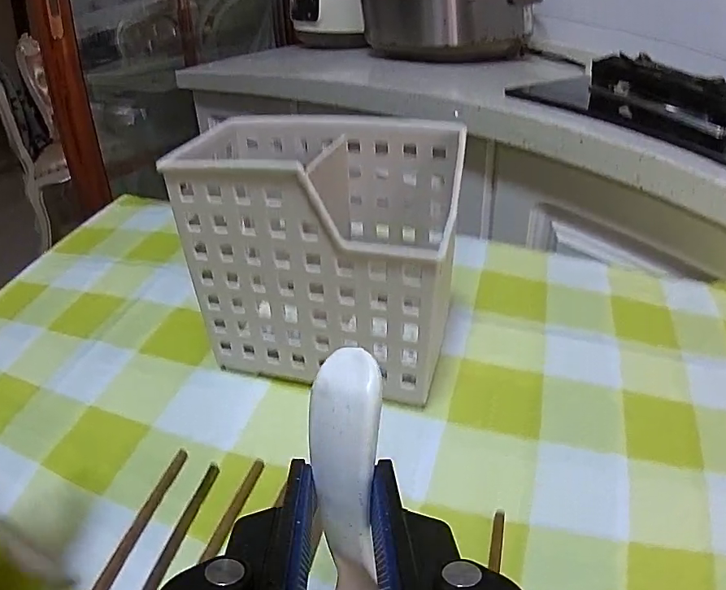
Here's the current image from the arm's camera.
Operator: is the camera less than 20cm away from the fat white soup spoon located at column 346, row 436
a. No
b. Yes
Robot: b
Operator: 300cm — is the spot at column 102, row 200 closer than that to the camera?
a. Yes
b. No
Robot: a
Operator: The white basket located at column 299, row 273 or the spot at column 493, row 296, which one's closer?
a. the spot at column 493, row 296
b. the white basket located at column 299, row 273
Robot: b
Operator: Can you tell how far the spot at column 571, row 446 is from the camera?
a. 17cm
b. 26cm
Robot: b
Operator: Need the farther of the spot at column 566, row 449 and the spot at column 261, row 31 from the camera.
a. the spot at column 261, row 31
b. the spot at column 566, row 449
Robot: a
Operator: Estimate depth: the spot at column 410, row 534.
a. 8cm
b. 5cm
Robot: a
